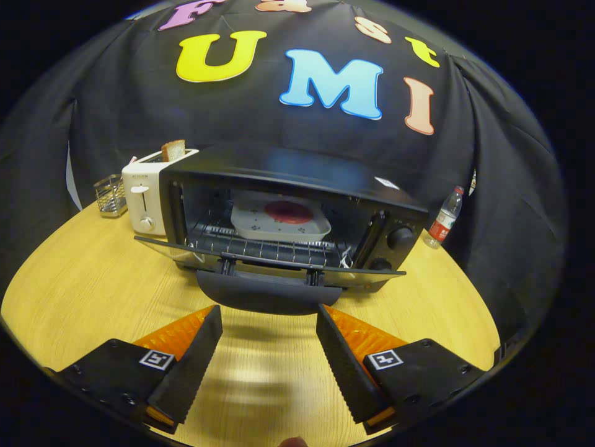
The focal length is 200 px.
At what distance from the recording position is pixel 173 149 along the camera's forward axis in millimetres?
341

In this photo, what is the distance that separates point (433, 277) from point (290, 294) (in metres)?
0.401

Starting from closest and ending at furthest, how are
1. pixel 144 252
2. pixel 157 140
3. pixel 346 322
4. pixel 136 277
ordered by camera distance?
1. pixel 346 322
2. pixel 136 277
3. pixel 144 252
4. pixel 157 140

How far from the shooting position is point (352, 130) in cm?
62.4

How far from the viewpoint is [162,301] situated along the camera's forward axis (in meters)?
0.212

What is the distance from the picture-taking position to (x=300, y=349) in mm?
199

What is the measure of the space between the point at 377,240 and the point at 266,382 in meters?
0.231

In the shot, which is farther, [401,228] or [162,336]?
[401,228]

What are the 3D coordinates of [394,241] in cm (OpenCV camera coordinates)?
(12.1, 2.4, 23.2)

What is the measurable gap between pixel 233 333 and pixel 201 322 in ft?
0.408

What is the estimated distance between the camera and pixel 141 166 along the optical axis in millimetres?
267

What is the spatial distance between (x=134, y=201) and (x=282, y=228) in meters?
0.266

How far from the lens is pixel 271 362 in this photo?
0.177 m

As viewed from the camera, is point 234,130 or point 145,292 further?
point 234,130

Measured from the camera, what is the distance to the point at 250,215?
31.2cm

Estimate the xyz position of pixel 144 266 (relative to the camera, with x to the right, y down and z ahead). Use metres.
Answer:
(-0.245, 0.077, 0.253)

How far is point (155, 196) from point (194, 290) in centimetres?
18.7

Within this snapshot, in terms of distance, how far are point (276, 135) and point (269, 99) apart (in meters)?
0.149

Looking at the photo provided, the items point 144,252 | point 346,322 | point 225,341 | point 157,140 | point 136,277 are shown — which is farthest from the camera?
point 157,140

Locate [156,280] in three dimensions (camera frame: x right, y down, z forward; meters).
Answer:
(-0.207, 0.096, 0.238)

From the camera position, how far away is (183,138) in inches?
21.74

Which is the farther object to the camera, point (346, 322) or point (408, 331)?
point (408, 331)

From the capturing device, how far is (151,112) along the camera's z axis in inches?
18.36
